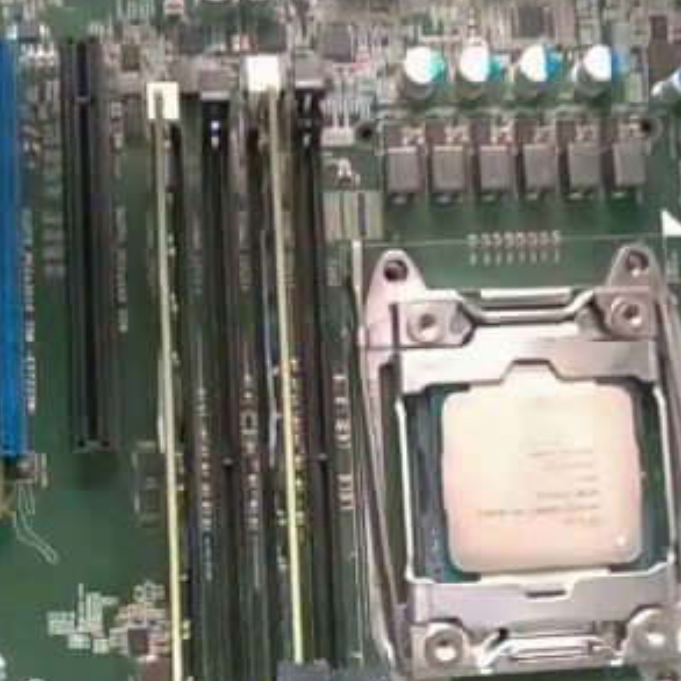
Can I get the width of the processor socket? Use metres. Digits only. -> 0.044
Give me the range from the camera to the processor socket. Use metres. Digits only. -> 0.199
